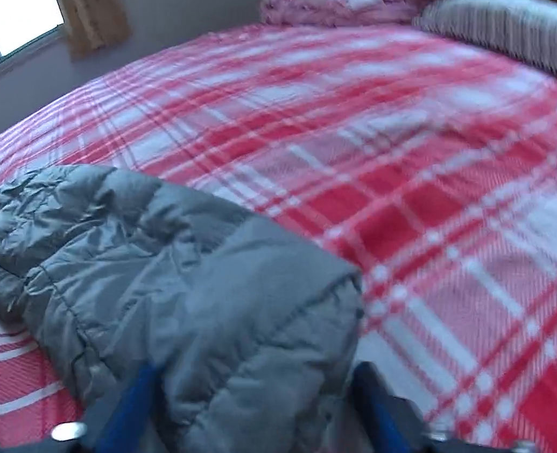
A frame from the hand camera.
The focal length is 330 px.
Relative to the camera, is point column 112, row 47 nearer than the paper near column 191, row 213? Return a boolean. No paper in view, so I can't say.
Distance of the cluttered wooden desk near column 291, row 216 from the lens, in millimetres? I can't answer that: there isn't a cluttered wooden desk in the photo.
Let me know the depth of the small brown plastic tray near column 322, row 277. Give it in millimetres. I can't find the small brown plastic tray in this picture.
Is a bed visible? Return a boolean. true
